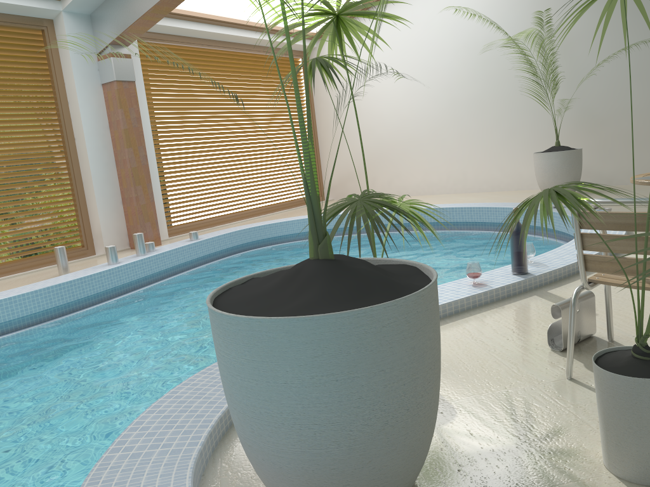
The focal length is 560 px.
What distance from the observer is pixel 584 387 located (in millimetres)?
2194

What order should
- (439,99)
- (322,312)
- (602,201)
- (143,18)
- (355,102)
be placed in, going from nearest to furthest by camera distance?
(322,312), (602,201), (143,18), (439,99), (355,102)

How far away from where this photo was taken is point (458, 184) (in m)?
10.0

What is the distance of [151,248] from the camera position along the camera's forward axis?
6.62 metres

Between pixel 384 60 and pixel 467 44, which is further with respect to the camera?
pixel 384 60

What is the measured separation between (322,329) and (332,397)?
172 mm

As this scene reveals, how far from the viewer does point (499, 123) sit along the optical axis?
9401 millimetres

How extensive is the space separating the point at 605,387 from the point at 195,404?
1.49 meters

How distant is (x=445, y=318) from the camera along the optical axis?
10.6 ft

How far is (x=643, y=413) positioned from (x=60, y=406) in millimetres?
2978

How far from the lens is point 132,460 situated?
6.14ft

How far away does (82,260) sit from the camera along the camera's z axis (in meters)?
7.09

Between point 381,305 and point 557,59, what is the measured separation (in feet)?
28.5

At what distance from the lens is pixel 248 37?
9.56 meters

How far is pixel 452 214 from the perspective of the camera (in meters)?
7.65

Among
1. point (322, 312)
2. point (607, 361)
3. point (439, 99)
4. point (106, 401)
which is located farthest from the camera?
point (439, 99)

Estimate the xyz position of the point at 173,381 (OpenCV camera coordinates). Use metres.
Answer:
(-0.92, 0.84, 3.43)

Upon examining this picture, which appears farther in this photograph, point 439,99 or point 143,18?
point 439,99

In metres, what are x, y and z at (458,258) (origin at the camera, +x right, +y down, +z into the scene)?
(1.41, 0.16, 5.96)

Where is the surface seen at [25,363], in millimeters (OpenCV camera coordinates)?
(-2186, 874, 4112)

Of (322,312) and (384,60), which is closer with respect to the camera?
(322,312)

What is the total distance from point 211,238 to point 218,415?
211 inches

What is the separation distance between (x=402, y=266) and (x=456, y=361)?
1.00 meters
